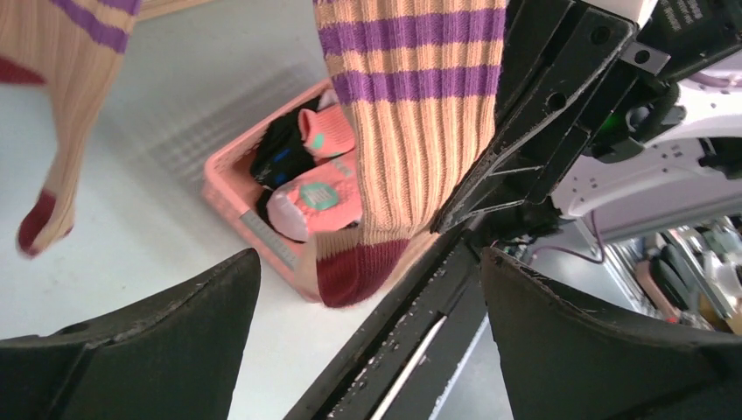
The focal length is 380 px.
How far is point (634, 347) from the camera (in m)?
0.061
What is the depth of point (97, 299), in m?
0.356
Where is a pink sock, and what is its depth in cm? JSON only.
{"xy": [328, 136], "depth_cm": 49.4}
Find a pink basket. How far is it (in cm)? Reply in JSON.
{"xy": [233, 192], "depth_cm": 37.7}
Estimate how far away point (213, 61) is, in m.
0.509
